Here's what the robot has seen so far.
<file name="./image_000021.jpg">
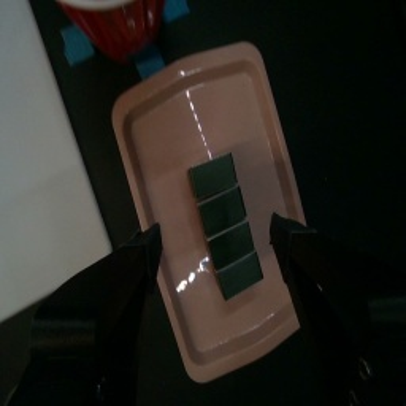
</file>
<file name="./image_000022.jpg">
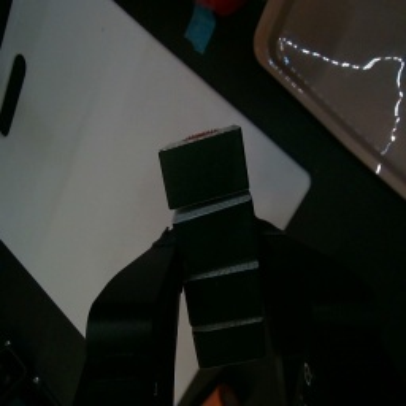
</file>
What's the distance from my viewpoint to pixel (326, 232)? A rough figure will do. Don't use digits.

twenty-two centimetres

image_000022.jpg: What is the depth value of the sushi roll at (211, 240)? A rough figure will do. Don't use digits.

ten centimetres

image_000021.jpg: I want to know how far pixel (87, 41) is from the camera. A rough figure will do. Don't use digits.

twenty centimetres

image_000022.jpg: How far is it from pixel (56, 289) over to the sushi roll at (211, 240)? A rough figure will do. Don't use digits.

thirty centimetres

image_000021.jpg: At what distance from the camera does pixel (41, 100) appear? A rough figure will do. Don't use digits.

twenty centimetres

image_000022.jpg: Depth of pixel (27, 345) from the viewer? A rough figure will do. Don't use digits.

thirty-five centimetres

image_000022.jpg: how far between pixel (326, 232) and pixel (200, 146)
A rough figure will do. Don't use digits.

seventeen centimetres

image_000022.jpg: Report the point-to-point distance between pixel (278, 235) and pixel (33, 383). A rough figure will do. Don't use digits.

thirty-nine centimetres

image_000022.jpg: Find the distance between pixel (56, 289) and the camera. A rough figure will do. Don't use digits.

thirty-two centimetres

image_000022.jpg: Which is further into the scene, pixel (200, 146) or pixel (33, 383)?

pixel (33, 383)

